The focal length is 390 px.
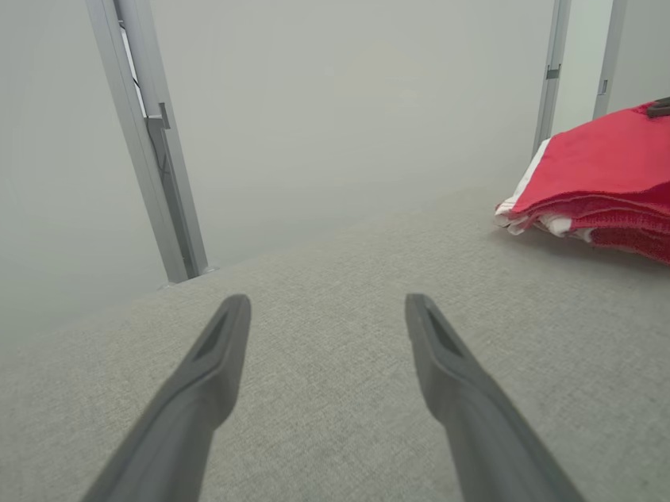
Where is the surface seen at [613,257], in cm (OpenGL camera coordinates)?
(22.1, -0.5, -30.5)

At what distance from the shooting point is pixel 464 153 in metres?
0.941

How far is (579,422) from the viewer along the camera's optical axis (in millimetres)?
164

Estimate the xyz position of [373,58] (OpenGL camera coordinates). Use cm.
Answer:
(7.0, 34.9, -72.8)

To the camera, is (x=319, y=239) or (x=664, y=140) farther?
(x=319, y=239)

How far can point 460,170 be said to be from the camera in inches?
37.52

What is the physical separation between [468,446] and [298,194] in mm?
680

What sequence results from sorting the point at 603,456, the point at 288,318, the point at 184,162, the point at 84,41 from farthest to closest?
the point at 184,162 > the point at 84,41 > the point at 288,318 > the point at 603,456

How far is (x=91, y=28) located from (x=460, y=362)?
605 mm

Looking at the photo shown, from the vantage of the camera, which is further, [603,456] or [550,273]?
[550,273]

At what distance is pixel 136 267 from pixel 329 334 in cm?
47.5

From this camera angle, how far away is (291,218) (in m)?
0.732

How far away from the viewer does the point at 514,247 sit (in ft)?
1.092

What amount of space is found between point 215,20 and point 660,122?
0.550 m

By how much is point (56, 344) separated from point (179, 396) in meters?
0.259

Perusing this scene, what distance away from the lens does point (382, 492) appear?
14.1cm

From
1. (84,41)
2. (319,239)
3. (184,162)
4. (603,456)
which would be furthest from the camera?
(184,162)

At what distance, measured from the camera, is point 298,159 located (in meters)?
0.705

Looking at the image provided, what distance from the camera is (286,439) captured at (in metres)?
0.166

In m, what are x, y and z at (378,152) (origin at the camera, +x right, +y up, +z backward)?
(0.087, 0.196, -0.798)

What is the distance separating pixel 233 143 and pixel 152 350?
0.459 m

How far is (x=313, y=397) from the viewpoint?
0.615ft

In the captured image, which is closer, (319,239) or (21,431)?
(21,431)
